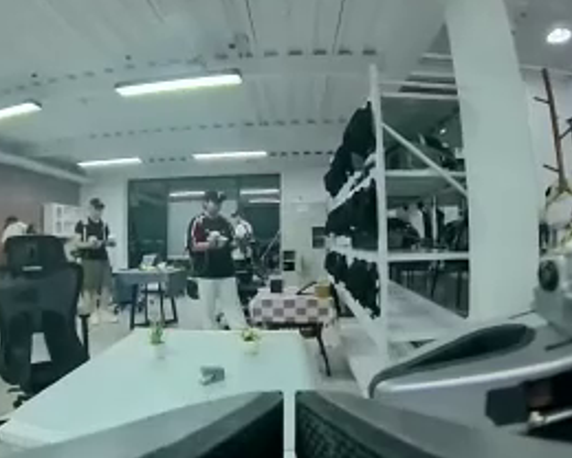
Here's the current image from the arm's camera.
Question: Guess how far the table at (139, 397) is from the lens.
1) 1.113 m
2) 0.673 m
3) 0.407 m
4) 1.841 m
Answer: 2) 0.673 m

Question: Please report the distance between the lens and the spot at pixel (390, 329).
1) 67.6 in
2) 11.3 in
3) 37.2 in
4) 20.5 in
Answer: 1) 67.6 in

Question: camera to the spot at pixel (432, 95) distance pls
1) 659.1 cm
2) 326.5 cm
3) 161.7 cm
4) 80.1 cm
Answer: 3) 161.7 cm

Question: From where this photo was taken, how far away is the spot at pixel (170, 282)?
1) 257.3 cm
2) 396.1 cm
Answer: 2) 396.1 cm

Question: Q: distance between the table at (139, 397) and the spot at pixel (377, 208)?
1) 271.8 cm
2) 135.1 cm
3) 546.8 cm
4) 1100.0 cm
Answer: 2) 135.1 cm

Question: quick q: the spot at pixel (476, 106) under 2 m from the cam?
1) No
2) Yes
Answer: 2) Yes

